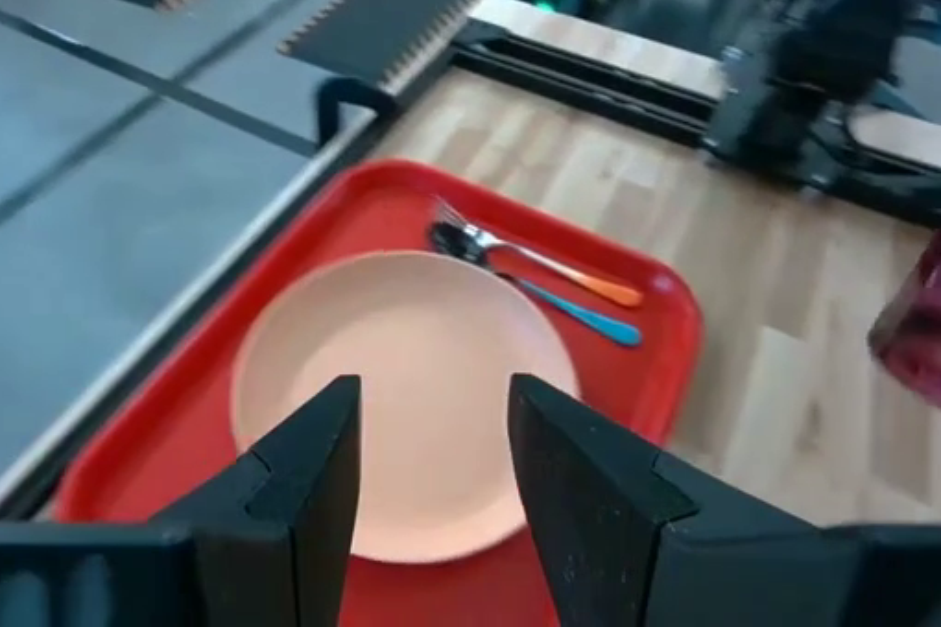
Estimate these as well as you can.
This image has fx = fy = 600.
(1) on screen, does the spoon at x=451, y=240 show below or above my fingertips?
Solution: Above
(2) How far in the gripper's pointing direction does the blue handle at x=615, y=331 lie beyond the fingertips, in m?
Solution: Around 0.374 m
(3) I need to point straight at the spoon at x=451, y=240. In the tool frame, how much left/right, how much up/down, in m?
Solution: 0.046 m right, 0.080 m down
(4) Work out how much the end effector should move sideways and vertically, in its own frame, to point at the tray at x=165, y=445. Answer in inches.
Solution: 7.1 in left, 7.9 in down
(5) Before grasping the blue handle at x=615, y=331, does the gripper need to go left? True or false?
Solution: False
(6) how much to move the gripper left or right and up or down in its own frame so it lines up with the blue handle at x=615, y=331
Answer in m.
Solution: 0.183 m right, 0.143 m down
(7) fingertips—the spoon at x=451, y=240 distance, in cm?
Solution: Around 44.6 cm
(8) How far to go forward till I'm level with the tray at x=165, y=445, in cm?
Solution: Around 28.9 cm
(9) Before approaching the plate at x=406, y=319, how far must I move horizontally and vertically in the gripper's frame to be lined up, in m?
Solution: 0.005 m right, 0.135 m down
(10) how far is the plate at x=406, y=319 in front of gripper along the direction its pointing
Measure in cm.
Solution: Around 37.9 cm
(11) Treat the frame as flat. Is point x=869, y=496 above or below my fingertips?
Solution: Below
